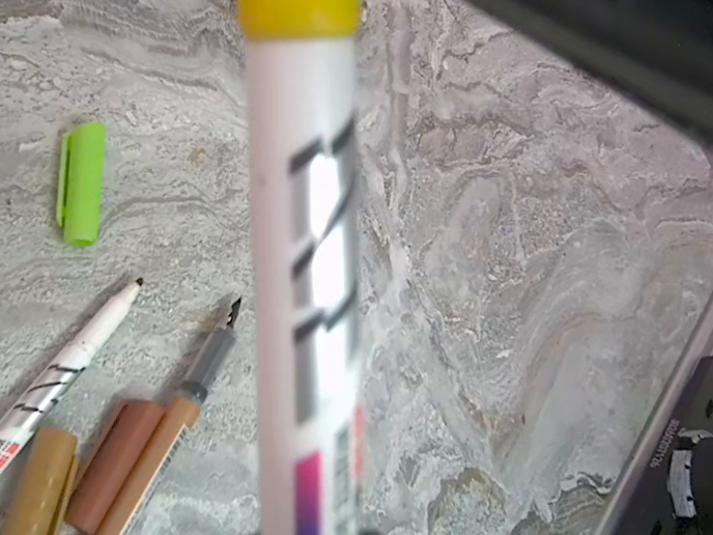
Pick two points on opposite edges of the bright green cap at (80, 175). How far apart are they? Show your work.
Actual span ≈ 4.1 cm
Edge pixels: (76, 245), (84, 124)
Span in pixels = sqrt((84 - 76)^2 + (245 - 124)^2) = 121 px
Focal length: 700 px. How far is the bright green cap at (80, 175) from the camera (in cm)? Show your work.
Depth = focal length * actual span / span in pixels = 700 * 4.1 / 121 = 23.7 cm
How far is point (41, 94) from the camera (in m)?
0.258
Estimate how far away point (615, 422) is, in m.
0.414
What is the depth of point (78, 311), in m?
0.244
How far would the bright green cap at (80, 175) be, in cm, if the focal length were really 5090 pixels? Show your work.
Depth = focal length * actual span / span in pixels = 5090 * 4.1 / 121 = 172.5 cm
